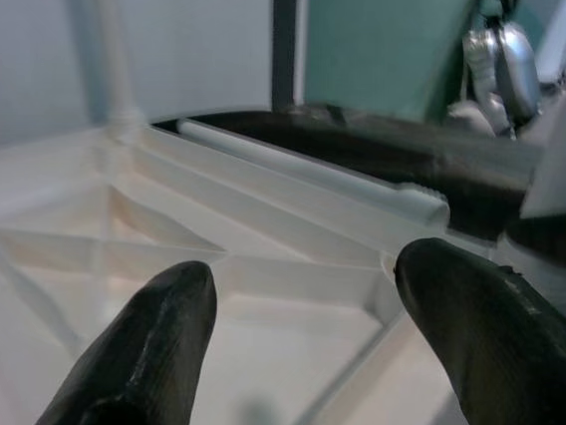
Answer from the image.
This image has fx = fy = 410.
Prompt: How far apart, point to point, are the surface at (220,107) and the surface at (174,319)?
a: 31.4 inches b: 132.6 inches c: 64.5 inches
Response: a

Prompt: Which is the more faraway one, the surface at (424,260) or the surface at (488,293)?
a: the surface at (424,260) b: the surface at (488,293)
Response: a

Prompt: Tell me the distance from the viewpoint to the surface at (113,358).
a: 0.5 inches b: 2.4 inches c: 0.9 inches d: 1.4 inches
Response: b

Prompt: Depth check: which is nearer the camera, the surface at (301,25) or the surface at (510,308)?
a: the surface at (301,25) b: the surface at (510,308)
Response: b

